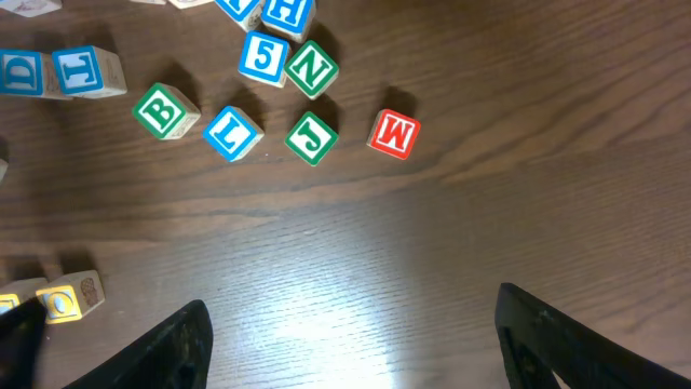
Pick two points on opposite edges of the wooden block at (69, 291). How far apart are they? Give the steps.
True span ≈ 3.9 cm
Edge pixels: (63, 276), (80, 319)
Span in pixels = √((80 - 63)² + (319 - 276)²) = 46 px
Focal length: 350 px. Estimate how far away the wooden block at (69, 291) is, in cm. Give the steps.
Depth = focal length · true span / span in pixels = 350 · 3.9 / 46 = 29.7 cm
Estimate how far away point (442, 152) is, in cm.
29.4
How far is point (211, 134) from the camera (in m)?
0.257
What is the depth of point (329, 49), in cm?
27.7
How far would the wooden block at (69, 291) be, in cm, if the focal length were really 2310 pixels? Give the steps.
Depth = focal length · true span / span in pixels = 2310 · 3.9 / 46 = 195.8 cm
